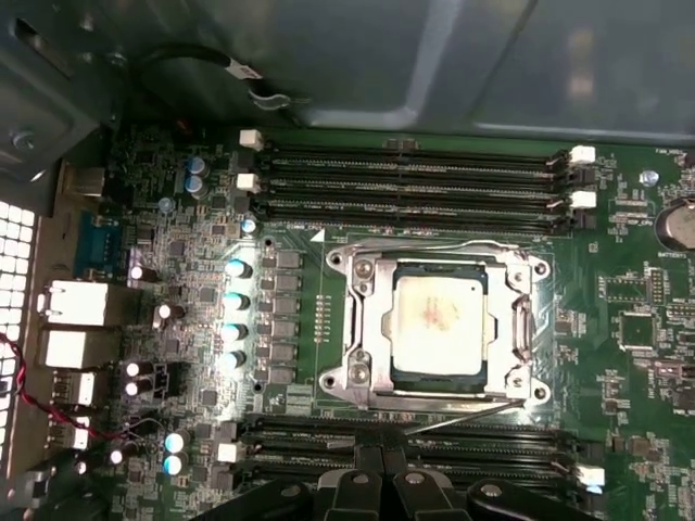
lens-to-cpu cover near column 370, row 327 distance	18.9 cm
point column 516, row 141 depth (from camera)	20.4 cm
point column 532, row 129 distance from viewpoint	19.9 cm
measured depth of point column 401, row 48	15.1 cm
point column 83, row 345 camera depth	16.8 cm
